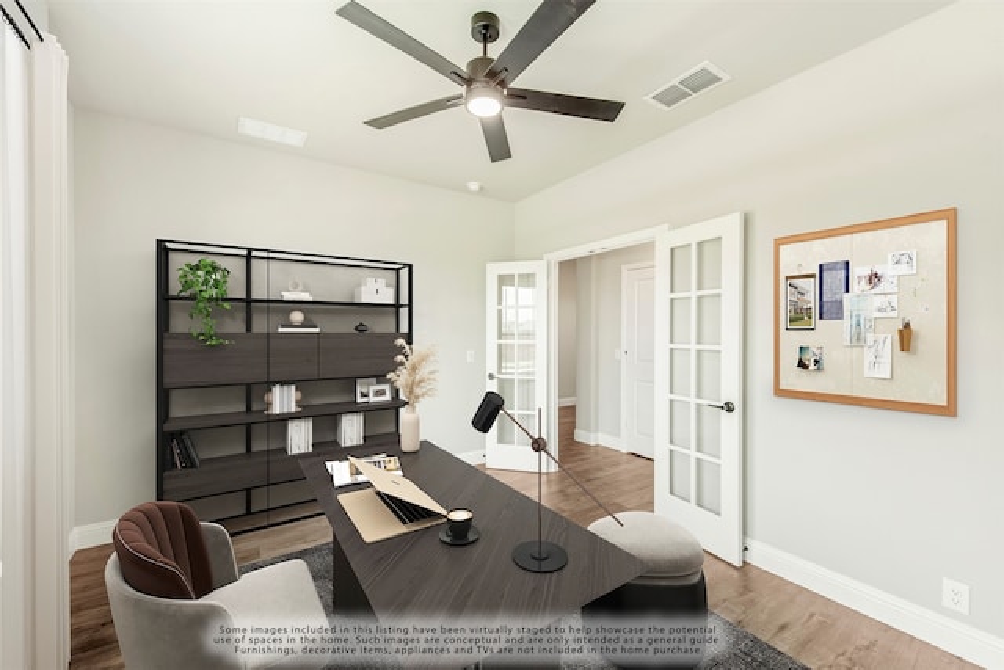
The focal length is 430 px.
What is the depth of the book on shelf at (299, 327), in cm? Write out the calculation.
Endpoints: (277, 328), (320, 328)
Actual span ≈ 33.6 cm
Apparent span = 320 − 277 = 43 px
Distance = focal length × actual span ÷ apparent span = 430 × 33.6 ÷ 43 = 336.0 cm
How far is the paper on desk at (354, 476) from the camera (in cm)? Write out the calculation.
Endpoints: (329, 474), (400, 465)
Actual span ≈ 32.3 cm
Apparent span = √((400 − 329)² + (474 − 465)²) = 72 px
Distance = focal length × actual span ÷ apparent span = 430 × 32.3 ÷ 72 = 192.9 cm
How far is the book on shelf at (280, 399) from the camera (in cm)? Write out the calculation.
Endpoints: (264, 399), (300, 399)
Actual span ≈ 27.5 cm
Apparent span = 300 − 264 = 36 px
Distance = focal length × actual span ÷ apparent span = 430 × 27.5 ÷ 36 = 328.5 cm
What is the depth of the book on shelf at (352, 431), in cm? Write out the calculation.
Endpoints: (350, 412), (350, 447)
Actual span ≈ 28.1 cm
Apparent span = 447 − 412 = 35 px
Distance = focal length × actual span ÷ apparent span = 430 × 28.1 ÷ 35 = 345.2 cm
